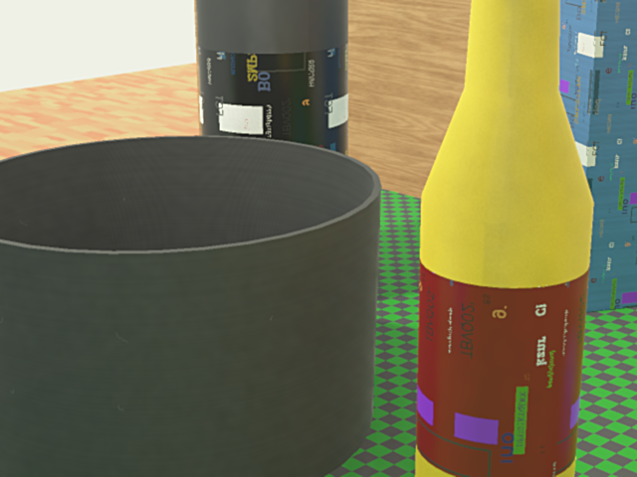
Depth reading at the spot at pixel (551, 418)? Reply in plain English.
The spot at pixel (551, 418) has a depth from the camera of 40.3 centimeters.

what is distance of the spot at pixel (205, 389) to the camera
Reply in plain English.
Looking through the camera, the spot at pixel (205, 389) is about 44.3 centimeters away.

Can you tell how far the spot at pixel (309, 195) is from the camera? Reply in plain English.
As far as I can tell, the spot at pixel (309, 195) is 58.9 centimeters from the camera.

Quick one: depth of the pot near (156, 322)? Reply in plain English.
From where the picture was taken, the pot near (156, 322) is about 43.0 centimeters away.

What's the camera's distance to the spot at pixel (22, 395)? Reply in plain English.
In this image, the depth of the spot at pixel (22, 395) is roughly 45.4 centimeters.

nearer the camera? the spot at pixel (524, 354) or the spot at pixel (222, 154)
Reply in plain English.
Looking at the spot at pixel (524, 354) and the spot at pixel (222, 154), the camera sits closer to the spot at pixel (524, 354).

